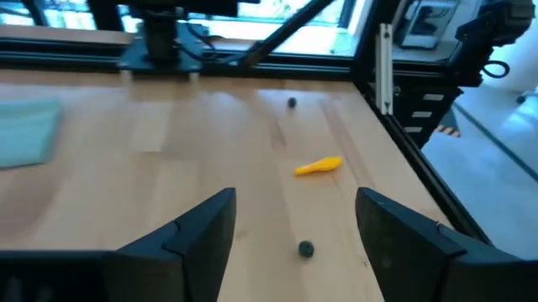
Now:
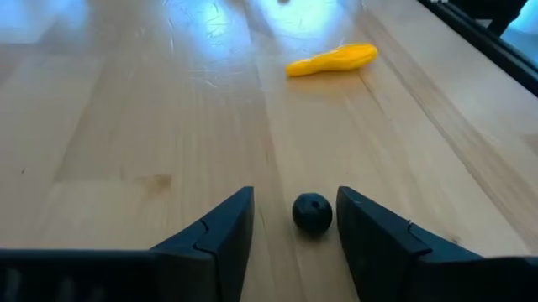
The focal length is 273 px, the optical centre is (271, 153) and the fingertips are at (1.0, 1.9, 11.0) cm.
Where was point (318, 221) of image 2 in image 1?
[309, 252]
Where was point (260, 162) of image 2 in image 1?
[283, 223]
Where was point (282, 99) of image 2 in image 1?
[293, 189]
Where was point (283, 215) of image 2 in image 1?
[293, 250]
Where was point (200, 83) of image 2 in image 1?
[252, 174]
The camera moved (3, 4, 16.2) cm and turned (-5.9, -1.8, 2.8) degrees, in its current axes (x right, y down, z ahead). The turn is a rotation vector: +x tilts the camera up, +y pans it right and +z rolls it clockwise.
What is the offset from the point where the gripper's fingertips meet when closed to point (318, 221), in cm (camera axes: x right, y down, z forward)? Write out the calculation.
Match in image 1: (309, 252)
Lens distortion: small
With the camera's turn undone = (309, 252) rotated by (5.9, 1.8, -2.8) degrees = (320, 220)
Parallax in x = 320 - 318 = 2 px, too small to triangulate
Depth ≈ 10.0 cm
Right of the camera = (x - centre x) · depth / focal length = (318 - 271) · 10.0 / 273 = 1.7 cm
Down from the camera = (y - centre y) · depth / focal length = (221 - 153) · 10.0 / 273 = 2.5 cm
Offset = (right, down, depth) - fingertips = (1.7, 2.5, 10.0) - (1.0, 1.9, 11.0) = (0.7, 0.6, -1.0) cm
Would closing now pinch that exact spot? yes
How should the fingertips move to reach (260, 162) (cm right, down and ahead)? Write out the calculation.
Match in image 1: (283, 223)
Lens distortion: small
With the camera's turn undone = (283, 223) rotated by (5.9, 1.8, -2.8) degrees = (294, 193)
Parallax in x = 294 - 260 = 34 px
Pixels from centre = 294 - 271 = 23 px
Depth = (focal length · move right - pixels from centre · move ahead) / parallax = (273 · 3 - 23 · 16.2) / 34 = (819 - 372.6) / 34 = 446.4 / 34 = 13.1 cm
Right of the camera = (x - centre x) · depth / focal length = (260 - 271) · 13.1 / 273 = -0.5 cm
Down from the camera = (y - centre y) · depth / focal length = (162 - 153) · 13.1 / 273 = 0.4 cm
Offset = (right, down, depth) - fingertips = (-0.5, 0.4, 13.1) - (1.0, 1.9, 11.0) = (-1.5, -1.5, 2.1) cm
Would closing now pinch that exact spot? no
